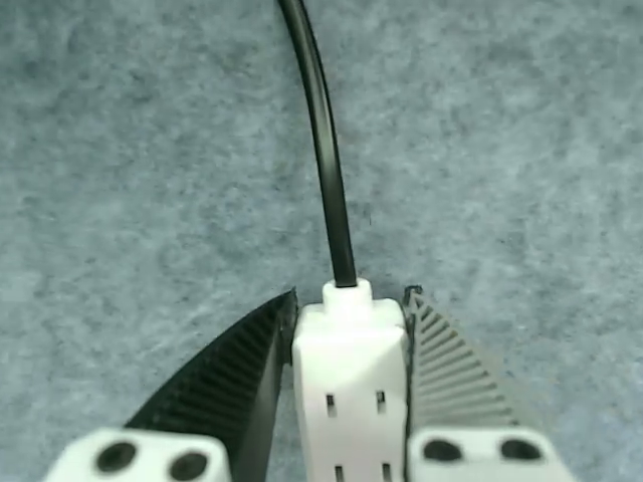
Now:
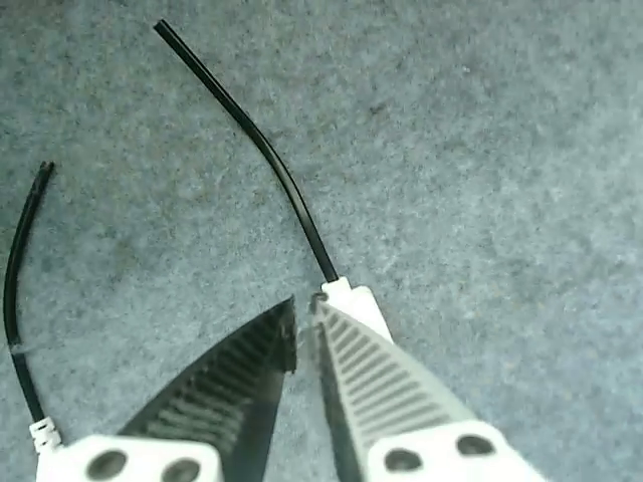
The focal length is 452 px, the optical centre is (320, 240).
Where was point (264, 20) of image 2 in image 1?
out of view
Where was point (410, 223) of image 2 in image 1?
[398, 183]
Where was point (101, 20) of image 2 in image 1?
out of view
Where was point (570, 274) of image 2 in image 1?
[624, 311]
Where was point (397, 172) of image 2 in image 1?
[393, 86]
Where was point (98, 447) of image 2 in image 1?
on the gripper
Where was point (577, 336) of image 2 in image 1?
[600, 394]
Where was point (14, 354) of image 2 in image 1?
out of view
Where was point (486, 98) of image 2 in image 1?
out of view
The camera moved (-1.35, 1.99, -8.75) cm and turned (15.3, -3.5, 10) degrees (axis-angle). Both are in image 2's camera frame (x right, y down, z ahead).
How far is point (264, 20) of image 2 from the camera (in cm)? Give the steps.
Match in image 1: out of view, so can't triangulate
Depth by eye ≈ 19.8 cm
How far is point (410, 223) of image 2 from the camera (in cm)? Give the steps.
Match in image 1: (398, 183)
Lens distortion: small
Corrected for the turn = (398, 183) rotated by (-15.3, 3.5, -10) degrees = (426, 289)
Parallax in y = 289 - 223 = 66 px
Pixels from centre = 289 - 240 = 49 px
Depth = (focal length * move down - pixels from centre * move ahead) / parallax = (452 * 1.99 - 49 * (-8.75)) / 66 = (899.48 - (-428.75)) / 66 = 1328.23 / 66 = 20.1 cm
